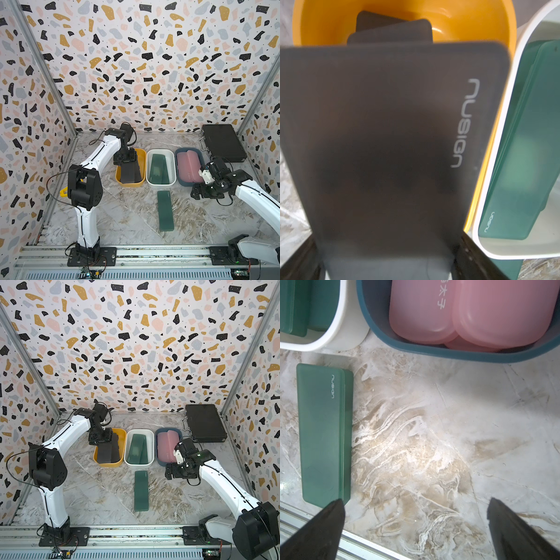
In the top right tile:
From the camera, how far is the yellow storage box near <468, 23> in centimeters?

15.4

How far does the camera sit from the point at <552, 203> in centimeters?

25.9

Depth of the point at <519, 46> from the viewer in centimeters?

13.3

Estimate the distance between the camera and the point at <374, 12>. In centimeters, please.

14.7

depth check: the point at <539, 59> vs the point at <312, 240>, which is farther

point at <539, 59>

